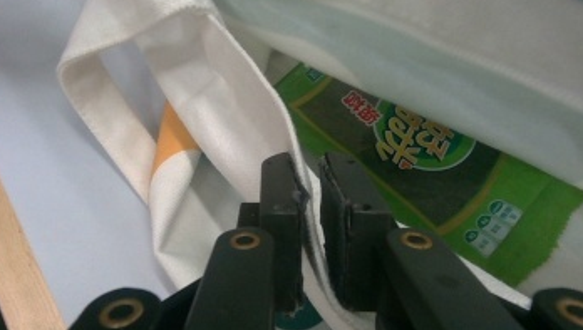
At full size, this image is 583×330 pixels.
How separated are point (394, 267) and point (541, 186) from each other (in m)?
0.134

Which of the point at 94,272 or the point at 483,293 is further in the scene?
the point at 94,272

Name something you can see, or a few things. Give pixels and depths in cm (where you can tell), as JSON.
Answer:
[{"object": "green printed packet", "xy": [434, 170], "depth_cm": 17.0}, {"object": "cloth", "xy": [258, 119]}]

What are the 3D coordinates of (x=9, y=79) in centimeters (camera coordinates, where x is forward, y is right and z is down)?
(22.7, -18.3, -5.5)

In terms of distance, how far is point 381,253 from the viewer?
0.238 feet

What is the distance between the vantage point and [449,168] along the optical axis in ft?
0.558

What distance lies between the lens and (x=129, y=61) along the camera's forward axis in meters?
0.228

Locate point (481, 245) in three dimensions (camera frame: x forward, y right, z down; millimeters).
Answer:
(155, 79, 34)

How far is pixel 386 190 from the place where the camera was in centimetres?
16.6

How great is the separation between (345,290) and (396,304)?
0.046 feet

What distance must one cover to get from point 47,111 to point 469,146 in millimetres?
238

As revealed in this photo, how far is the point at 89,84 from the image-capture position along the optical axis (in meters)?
0.172

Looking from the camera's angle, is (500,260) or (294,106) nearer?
(500,260)

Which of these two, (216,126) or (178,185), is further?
(178,185)

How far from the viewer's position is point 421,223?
0.519ft

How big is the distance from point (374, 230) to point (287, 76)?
132mm

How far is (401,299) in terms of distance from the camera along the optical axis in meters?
0.062

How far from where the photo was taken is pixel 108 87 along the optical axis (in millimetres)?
179
